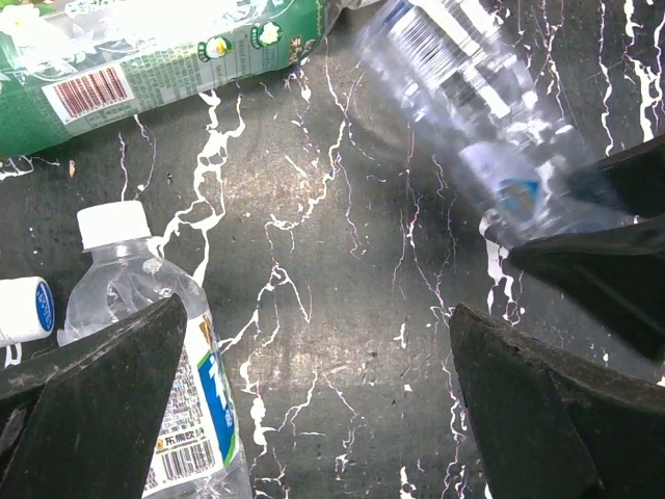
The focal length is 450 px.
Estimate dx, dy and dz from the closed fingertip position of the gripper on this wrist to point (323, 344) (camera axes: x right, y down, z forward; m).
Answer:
(0.000, 0.039, 0.130)

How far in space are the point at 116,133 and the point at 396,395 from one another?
0.231 m

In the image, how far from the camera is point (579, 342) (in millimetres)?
328

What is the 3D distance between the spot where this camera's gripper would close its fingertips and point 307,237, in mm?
129

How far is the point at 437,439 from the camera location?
0.300m

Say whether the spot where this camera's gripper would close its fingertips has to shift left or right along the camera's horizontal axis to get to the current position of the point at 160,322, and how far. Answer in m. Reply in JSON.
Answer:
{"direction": "left", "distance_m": 0.043}

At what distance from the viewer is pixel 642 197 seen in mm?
228

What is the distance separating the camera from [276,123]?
10.60 inches

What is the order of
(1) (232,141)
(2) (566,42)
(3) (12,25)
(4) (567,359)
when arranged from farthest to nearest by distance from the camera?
(2) (566,42) → (1) (232,141) → (3) (12,25) → (4) (567,359)

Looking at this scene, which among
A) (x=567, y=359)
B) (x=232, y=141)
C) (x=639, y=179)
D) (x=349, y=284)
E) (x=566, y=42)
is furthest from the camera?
(x=566, y=42)

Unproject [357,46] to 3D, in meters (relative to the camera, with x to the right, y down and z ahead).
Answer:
(0.016, -0.127, 0.281)

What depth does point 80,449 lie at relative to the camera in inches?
3.35

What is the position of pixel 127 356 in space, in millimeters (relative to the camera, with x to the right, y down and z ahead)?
(-49, 25, 105)

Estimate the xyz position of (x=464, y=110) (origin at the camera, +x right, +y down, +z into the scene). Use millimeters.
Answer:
(67, -70, 229)

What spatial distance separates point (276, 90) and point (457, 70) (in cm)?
10.6

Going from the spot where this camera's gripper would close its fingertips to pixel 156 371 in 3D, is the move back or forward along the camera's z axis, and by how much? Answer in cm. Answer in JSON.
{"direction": "back", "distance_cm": 2.6}

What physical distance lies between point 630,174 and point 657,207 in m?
0.022

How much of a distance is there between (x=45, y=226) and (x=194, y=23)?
13.7 centimetres

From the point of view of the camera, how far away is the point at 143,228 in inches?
8.48

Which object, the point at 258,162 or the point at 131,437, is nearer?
the point at 131,437

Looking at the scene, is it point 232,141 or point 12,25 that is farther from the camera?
point 232,141

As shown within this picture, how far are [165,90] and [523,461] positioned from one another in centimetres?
20.9

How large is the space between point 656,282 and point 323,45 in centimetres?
21.5

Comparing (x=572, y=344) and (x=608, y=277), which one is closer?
(x=608, y=277)

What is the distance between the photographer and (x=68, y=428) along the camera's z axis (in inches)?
3.21

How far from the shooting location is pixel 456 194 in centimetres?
30.1

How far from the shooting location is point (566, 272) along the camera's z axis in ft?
0.693
